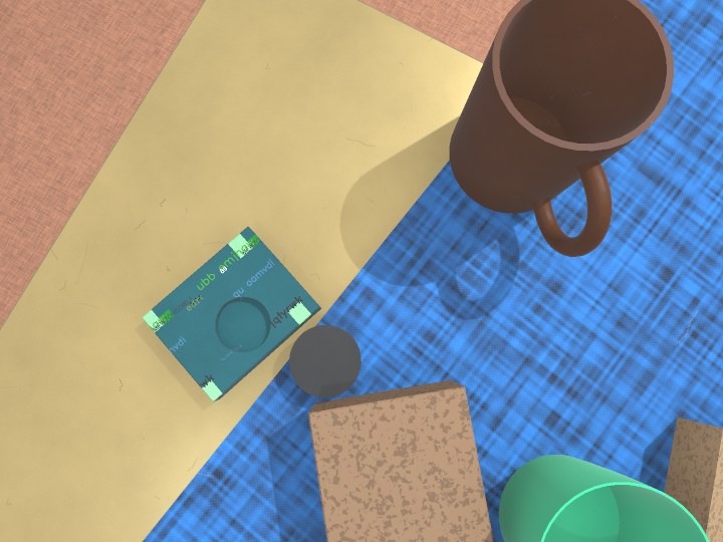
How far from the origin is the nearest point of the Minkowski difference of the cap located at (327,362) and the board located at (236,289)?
approximately 0.5 cm
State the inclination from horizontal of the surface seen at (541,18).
approximately 90°
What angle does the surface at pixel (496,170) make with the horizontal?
approximately 90°
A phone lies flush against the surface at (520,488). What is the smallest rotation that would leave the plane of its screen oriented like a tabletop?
approximately 86°
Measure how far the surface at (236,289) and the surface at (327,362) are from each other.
approximately 6.7 cm
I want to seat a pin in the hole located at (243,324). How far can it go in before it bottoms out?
approximately 0.6 cm
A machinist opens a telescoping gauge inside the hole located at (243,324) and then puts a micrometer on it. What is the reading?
approximately 3.1 cm
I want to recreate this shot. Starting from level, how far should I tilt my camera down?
approximately 83°
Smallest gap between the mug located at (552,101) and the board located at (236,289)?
approximately 11.1 cm
